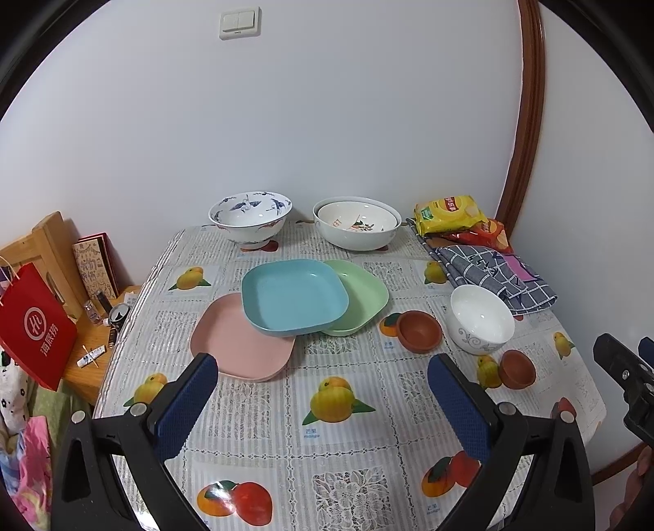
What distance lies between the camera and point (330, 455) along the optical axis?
232 millimetres

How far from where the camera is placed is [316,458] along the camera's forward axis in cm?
22.9

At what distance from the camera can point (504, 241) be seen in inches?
20.39

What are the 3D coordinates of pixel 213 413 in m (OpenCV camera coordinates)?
(-0.134, 0.158, 0.257)

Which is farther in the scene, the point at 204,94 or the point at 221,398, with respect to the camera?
the point at 204,94

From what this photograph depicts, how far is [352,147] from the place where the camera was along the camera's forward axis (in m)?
0.542

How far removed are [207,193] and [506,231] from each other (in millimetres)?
923

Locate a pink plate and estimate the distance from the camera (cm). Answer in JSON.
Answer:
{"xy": [237, 339], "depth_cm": 34.1}

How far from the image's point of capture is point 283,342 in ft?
1.080

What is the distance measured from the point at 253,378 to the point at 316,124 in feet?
1.751

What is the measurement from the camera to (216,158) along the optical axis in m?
0.513

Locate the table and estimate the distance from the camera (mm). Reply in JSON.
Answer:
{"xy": [262, 409], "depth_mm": 272}

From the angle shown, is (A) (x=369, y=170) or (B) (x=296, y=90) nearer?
(B) (x=296, y=90)

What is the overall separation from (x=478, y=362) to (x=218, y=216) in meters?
0.583

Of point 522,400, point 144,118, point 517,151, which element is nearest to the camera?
point 522,400

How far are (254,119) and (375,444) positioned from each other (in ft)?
2.114

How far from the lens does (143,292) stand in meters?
0.404

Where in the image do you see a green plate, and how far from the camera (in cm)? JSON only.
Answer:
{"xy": [364, 294], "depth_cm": 43.1}

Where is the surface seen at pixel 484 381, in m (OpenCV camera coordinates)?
(0.242, 0.146, 0.301)

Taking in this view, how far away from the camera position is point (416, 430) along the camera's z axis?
0.254 m

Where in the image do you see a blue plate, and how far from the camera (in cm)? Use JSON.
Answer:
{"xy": [292, 296], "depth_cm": 37.3}
